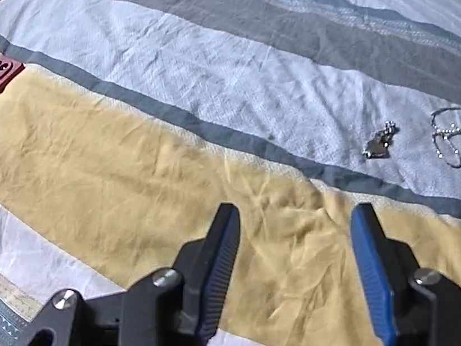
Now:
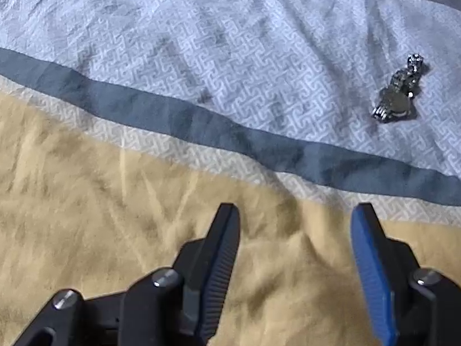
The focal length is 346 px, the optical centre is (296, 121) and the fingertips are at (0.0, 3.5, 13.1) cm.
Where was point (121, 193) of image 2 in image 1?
[227, 180]
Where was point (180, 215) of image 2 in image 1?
[261, 193]
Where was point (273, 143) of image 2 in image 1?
[308, 164]
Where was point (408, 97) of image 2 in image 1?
[384, 146]
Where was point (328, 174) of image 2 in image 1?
[337, 181]
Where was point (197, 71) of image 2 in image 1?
[265, 123]
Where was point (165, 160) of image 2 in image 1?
[252, 166]
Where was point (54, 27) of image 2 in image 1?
[167, 83]
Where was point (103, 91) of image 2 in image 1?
[210, 127]
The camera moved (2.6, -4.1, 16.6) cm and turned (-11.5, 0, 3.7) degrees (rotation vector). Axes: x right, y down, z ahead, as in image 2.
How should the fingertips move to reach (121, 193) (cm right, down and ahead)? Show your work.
Same point in image 1: (227, 180)
Lens distortion: too large to triangulate
Estimated depth: about 15.6 cm
Right of the camera: about -8.8 cm
Down from the camera: about 3.6 cm
Offset = (right, down, depth) - fingertips = (-8.8, 3.6, 15.6) - (0.0, 3.5, 13.1) = (-8.8, 0.1, 2.5) cm
If I closed now, would that point be between the fingertips? no
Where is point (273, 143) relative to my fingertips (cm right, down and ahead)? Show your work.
Same point in image 1: (308, 164)
Lens distortion: small
With the camera's turn undone = (308, 164) rotated by (11.5, 0, -3.7) degrees = (308, 93)
Shift in y = 93 - 143 = -50 px
Pixels from centre = 93 - 121 = -28 px
Depth = (focal length * move down - pixels from centre * move ahead) / shift = (346 * (-4.1) - (-28) * 16.6) / (-50) = (-1418.6 - (-464.8)) / (-50) = -953.8 / (-50) = 19.1 cm
Right of the camera = (x - centre x) * depth / focal length = (273 - 296) * 19.1 / 346 = -1.3 cm
Down from the camera = (y - centre y) * depth / focal length = (143 - 121) * 19.1 / 346 = 1.2 cm
Offset = (right, down, depth) - fingertips = (-1.3, 1.2, 19.1) - (0.0, 3.5, 13.1) = (-1.3, -2.3, 6.0) cm
If I closed now, would that point be between the fingertips? no
